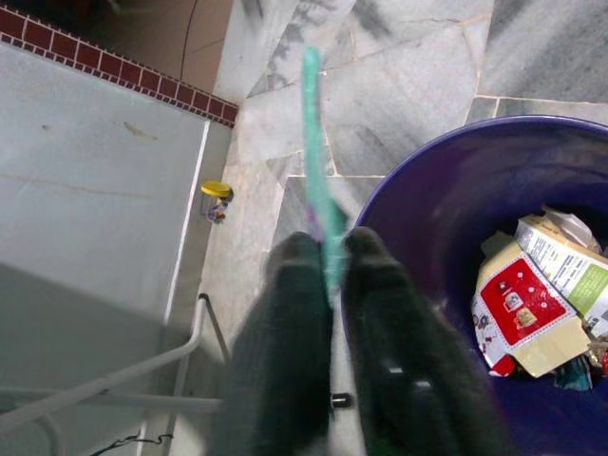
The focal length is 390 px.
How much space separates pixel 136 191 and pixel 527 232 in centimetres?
93.4

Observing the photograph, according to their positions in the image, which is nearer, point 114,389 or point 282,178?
point 114,389

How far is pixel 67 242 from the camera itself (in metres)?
0.96

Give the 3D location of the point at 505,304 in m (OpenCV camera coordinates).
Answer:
(0.234, 0.095, 0.445)

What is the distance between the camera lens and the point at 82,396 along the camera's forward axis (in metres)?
0.68

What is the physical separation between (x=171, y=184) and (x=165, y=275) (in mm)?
266

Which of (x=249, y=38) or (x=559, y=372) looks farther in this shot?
(x=249, y=38)

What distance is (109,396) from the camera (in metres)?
0.74

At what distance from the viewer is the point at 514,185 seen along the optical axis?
41.7cm

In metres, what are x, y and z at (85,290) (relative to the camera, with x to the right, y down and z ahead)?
(-0.575, 0.177, 0.999)

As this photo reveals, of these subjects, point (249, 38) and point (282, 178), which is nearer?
point (282, 178)

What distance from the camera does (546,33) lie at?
0.59m

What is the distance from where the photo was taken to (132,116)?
100.1 cm

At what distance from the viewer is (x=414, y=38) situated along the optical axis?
0.76 meters

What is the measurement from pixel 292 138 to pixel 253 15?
51.6cm

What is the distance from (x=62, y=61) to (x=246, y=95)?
1.536 feet

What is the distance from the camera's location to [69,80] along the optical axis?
0.92 m

